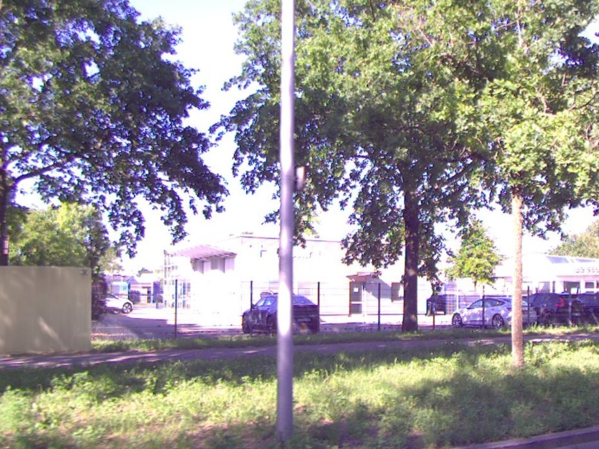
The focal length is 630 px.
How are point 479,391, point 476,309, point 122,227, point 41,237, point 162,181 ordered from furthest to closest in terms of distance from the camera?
point 41,237, point 476,309, point 122,227, point 162,181, point 479,391

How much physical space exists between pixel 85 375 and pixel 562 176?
7.64 metres

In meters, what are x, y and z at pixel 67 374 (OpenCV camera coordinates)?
(-3.38, 2.11, 9.35)

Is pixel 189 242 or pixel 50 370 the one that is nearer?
pixel 50 370

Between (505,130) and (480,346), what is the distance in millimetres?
5590

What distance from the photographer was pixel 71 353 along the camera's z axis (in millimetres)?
12346

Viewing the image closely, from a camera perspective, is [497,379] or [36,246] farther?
[36,246]

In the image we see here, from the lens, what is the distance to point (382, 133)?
34.9ft

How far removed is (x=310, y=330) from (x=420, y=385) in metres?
11.0

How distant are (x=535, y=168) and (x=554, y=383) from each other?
2.82 m

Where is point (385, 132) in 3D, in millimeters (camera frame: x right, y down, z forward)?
(1368, -1381, 9903)

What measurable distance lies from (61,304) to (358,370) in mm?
12057

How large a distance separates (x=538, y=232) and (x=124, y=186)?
14753 mm

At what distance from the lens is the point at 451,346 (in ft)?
38.9

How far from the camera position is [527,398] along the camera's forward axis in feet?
24.0

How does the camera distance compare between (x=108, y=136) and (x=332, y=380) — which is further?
(x=108, y=136)

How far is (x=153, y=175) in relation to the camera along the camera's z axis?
16.4m

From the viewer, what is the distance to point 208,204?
17886 mm

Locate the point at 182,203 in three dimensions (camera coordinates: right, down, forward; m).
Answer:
(-2.83, -0.46, 15.71)

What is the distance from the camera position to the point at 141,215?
702 inches

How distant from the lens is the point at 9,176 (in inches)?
627

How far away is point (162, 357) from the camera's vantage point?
434 inches

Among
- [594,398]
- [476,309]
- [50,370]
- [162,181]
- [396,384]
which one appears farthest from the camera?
[476,309]
